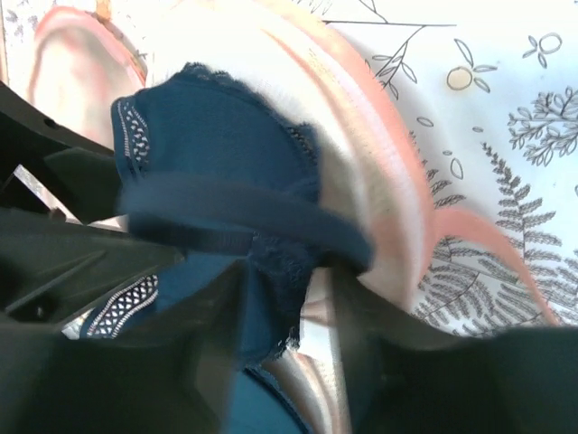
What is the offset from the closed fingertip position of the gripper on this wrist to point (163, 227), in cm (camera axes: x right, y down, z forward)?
(-5.7, -1.6, 1.4)

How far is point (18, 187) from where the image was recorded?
20.3 cm

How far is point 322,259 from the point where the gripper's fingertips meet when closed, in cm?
2.0

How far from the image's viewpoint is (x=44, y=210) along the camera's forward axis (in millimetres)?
217

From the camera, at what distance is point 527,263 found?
0.438 ft

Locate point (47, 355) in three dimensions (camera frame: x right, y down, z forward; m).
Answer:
(-0.023, 0.013, 0.033)

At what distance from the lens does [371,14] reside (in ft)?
0.464

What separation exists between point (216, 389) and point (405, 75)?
0.130 metres

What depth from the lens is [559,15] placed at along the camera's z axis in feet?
0.363

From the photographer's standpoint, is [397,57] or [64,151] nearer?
[397,57]

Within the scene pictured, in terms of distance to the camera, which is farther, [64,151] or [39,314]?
[64,151]

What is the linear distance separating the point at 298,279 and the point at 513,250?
0.083 m

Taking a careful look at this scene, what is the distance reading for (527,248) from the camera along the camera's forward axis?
0.132 m

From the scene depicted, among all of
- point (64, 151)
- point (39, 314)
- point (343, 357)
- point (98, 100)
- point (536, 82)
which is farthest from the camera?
point (98, 100)

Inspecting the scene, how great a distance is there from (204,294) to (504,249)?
113 mm

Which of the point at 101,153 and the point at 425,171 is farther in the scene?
the point at 101,153

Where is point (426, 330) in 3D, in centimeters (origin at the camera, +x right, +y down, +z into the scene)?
(2.9, 2.3, 7.6)

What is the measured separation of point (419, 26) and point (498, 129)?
4.9cm

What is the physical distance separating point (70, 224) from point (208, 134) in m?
0.074

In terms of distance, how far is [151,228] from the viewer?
0.161 meters

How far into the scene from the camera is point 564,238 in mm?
125

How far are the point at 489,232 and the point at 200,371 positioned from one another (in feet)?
0.387

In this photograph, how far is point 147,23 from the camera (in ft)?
0.705

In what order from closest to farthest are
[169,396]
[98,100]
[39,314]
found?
[169,396]
[39,314]
[98,100]

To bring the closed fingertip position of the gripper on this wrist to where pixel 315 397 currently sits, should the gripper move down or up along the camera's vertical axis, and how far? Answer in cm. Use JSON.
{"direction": "down", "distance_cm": 7.6}

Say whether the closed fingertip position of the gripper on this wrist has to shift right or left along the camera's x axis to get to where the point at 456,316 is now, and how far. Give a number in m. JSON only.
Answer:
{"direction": "right", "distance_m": 0.075}

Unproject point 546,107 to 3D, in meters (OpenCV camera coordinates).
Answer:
(0.087, -0.038, 0.118)
